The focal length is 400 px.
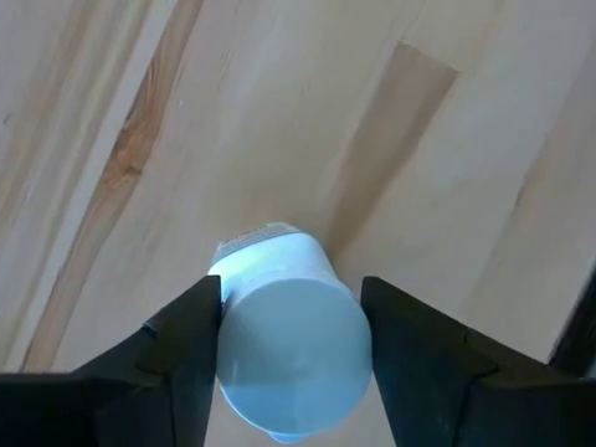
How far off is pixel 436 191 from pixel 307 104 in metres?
0.073

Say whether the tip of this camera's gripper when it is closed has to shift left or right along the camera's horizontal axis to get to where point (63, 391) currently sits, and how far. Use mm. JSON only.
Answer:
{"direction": "left", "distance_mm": 20}

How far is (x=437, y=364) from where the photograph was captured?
0.233 ft

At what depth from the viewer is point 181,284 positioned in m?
0.179

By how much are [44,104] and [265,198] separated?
0.104 meters

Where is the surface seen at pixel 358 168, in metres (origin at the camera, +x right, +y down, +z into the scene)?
(0.027, -0.025, 0.188)

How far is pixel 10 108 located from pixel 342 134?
14.5cm

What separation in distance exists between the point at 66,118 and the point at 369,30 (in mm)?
139

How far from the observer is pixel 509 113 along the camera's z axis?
0.197 m

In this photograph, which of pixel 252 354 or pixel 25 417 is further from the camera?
pixel 252 354

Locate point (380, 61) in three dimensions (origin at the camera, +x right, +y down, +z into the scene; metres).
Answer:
(0.037, -0.073, 0.185)

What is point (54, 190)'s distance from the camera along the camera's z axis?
0.547ft

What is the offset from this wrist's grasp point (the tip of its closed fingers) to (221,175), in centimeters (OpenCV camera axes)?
(-3.5, -4.1, 6.8)

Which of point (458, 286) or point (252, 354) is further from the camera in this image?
point (458, 286)

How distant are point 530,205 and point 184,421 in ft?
0.634

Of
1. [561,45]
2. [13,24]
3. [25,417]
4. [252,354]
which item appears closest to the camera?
[25,417]

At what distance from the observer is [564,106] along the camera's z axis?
0.201 meters

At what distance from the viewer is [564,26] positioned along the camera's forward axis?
0.646ft

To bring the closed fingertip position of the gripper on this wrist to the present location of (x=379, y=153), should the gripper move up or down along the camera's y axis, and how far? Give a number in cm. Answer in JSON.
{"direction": "up", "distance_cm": 5.2}

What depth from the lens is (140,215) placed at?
0.570 feet

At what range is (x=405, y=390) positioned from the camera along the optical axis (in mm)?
82

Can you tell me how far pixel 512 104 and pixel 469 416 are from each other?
6.86 inches

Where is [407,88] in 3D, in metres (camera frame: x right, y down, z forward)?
(0.050, -0.061, 0.188)

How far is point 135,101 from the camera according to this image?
16.9 cm

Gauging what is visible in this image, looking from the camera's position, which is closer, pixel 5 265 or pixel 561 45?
pixel 5 265

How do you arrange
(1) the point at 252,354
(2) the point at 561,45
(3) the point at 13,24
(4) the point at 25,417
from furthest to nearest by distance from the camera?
(2) the point at 561,45
(3) the point at 13,24
(1) the point at 252,354
(4) the point at 25,417

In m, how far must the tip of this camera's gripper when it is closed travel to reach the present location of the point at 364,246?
0.087
